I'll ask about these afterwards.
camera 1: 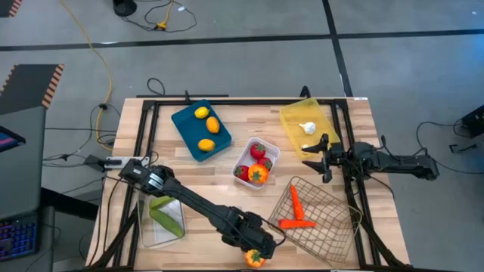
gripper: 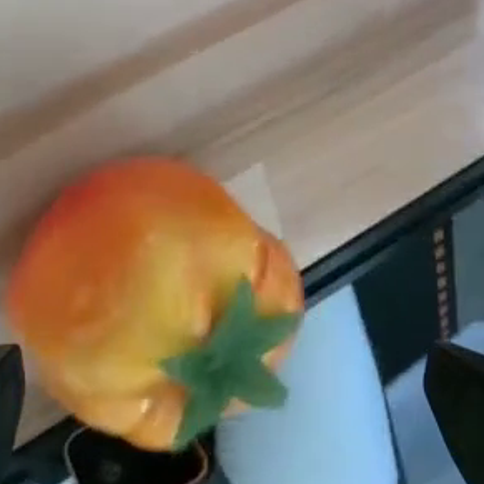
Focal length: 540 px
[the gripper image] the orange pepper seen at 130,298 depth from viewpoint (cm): 12
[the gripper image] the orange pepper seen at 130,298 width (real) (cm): 7
